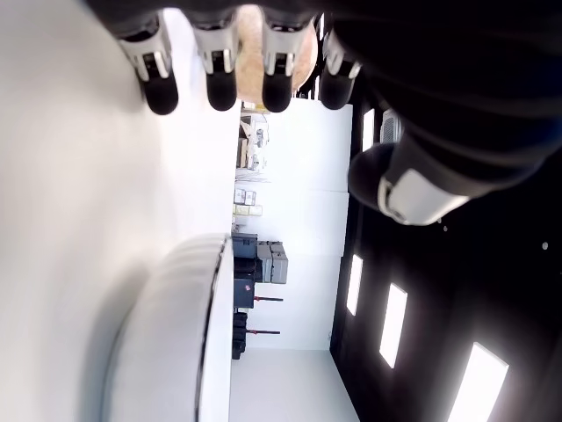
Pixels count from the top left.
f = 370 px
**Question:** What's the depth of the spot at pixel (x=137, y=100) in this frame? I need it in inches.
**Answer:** The depth is 4.9 inches.

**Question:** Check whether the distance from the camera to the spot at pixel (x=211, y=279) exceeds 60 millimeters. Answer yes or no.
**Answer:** yes

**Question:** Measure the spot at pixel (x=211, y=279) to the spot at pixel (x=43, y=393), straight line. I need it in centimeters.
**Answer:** Close to 6.0 centimeters.

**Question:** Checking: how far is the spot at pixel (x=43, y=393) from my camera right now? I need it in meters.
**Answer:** Maybe 0.063 meters.

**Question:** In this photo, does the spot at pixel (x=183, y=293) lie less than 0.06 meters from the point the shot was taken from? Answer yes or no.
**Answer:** no

